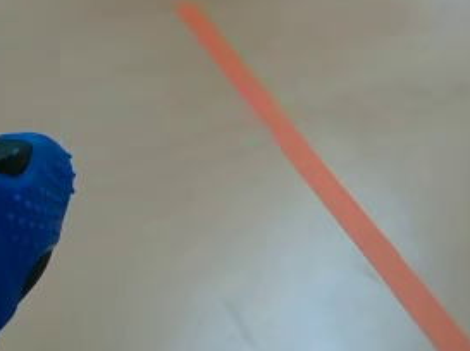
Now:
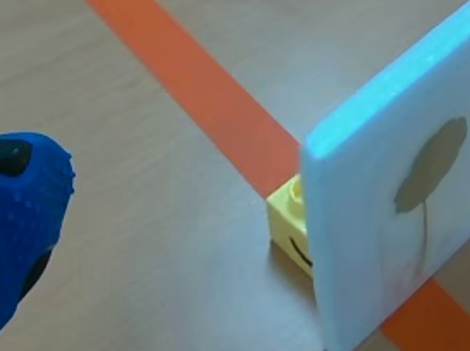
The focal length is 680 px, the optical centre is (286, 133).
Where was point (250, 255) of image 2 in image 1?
[340, 255]
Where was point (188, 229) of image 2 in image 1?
[314, 239]
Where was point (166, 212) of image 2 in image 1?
[304, 231]
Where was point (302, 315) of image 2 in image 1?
[361, 281]
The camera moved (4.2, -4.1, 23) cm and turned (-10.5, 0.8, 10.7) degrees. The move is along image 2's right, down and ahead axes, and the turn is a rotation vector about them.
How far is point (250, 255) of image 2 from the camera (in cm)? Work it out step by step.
In image 1: (340, 255)
Lens distortion: small
Without the rotation = (340, 255) rotated by (10.5, -0.8, -10.7) degrees = (340, 119)
Parallax in y = 119 - 255 = -136 px
Pixels from centre = 119 - 133 = -14 px
Depth = (focal length * move down - pixels from centre * move ahead) / parallax = (680 * (-4.1) - (-14) * 23) / (-136) = (-2788 - (-322)) / (-136) = -2466 / (-136) = 18.1 cm
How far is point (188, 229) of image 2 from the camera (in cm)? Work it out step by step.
In image 1: (314, 239)
Lens distortion: small
Without the rotation = (314, 239) rotated by (10.5, -0.8, -10.7) degrees = (312, 108)
Parallax in x = 312 - 188 = 124 px
Pixels from centre = 312 - 286 = 26 px
Depth = (focal length * move right - pixels from centre * move ahead) / parallax = (680 * 4.2 - 26 * 23) / 124 = (2856 - 598) / 124 = 2258 / 124 = 18.2 cm
